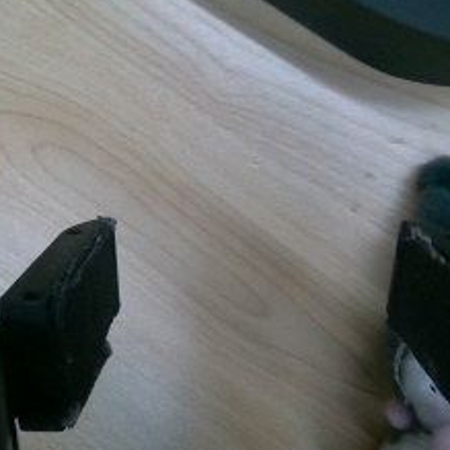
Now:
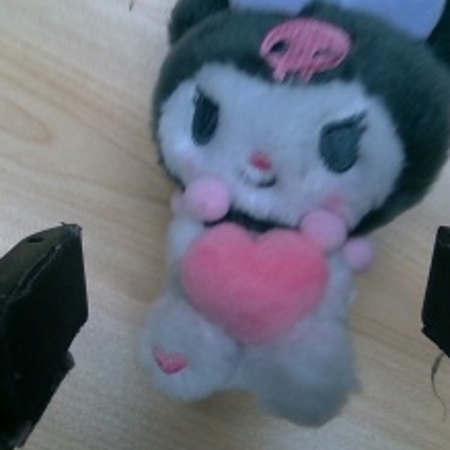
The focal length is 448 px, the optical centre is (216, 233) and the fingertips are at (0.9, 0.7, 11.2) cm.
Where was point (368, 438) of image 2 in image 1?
out of view
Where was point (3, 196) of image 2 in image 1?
[214, 356]
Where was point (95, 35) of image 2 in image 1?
[319, 229]
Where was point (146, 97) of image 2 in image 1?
[356, 290]
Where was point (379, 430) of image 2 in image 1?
out of view
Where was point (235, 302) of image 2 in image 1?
out of view
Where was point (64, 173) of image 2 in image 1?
[273, 346]
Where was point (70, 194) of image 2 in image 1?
[275, 365]
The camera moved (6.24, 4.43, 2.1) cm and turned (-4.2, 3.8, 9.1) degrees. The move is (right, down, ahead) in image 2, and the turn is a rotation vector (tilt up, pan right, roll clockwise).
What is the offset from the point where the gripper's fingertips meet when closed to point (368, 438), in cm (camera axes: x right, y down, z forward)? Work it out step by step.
Match in image 1: out of view, so can't triangulate
Depth ≈ 14.7 cm
Right of the camera = (x - centre x) · depth / focal length = (368 - 216) · 14.7 / 448 = 5.0 cm
Down from the camera = (y - centre y) · depth / focal length = (438 - 233) · 14.7 / 448 = 6.7 cm
Offset = (right, down, depth) - fingertips = (5.0, 6.7, 14.7) - (0.9, 0.7, 11.2) = (4.1, 6.0, 3.5) cm
Between the fingers? no
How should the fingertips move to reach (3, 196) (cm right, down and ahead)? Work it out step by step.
Match in image 1: (214, 356)
Lens distortion: small
With the camera's turn undone = (214, 356) rotated by (4.2, -3.8, -9.1) degrees = (201, 323)
Parallax in x = 201 - 3 = 198 px
Pixels from centre = 201 - 216 = -15 px
Depth = (focal length · move right - pixels from centre · move ahead) / parallax = (448 · 6.24 - (-15) · 2.1) / 198 = (2795.52 - (-31.5)) / 198 = 2827.02 / 198 = 14.3 cm
Right of the camera = (x - centre x) · depth / focal length = (3 - 216) · 14.3 / 448 = -6.8 cm
Down from the camera = (y - centre y) · depth / focal length = (196 - 233) · 14.3 / 448 = -1.2 cm
Offset = (right, down, depth) - fingertips = (-6.8, -1.2, 14.3) - (0.9, 0.7, 11.2) = (-7.7, -1.9, 3.1) cm
Between the fingers? no
